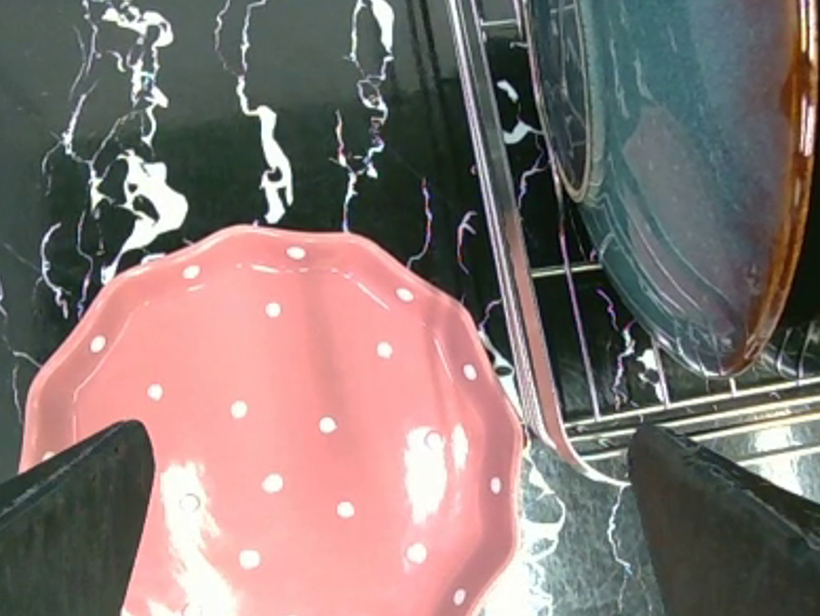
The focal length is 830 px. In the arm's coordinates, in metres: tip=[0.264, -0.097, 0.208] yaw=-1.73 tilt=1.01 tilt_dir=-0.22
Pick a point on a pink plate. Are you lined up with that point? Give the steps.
Pink plate: pixel (317, 397)
Where the gripper would land, going straight down: (355, 450)
Offset right in the image ≈ -0.015 m
Offset up in the image ≈ 0.021 m
Image right, in the arm's axes = (cos(yaw), sin(yaw)) = (cos(-1.73), sin(-1.73)) = (-0.159, -0.987)
Image up, in the arm's axes = (-sin(yaw), cos(yaw)) = (0.987, -0.159)
Move = offset right · image right + offset up · image up = -0.015 · (-0.159, -0.987) + 0.021 · (0.987, -0.159) = (0.023, 0.011) m
Target = tip + move = (0.264, -0.097) + (0.023, 0.011) = (0.287, -0.086) m
Length of the move = √(0.023² + 0.011²) = 0.025 m
Lined up (within 0.02 m)? 0.025 ≥ 0.02, so no
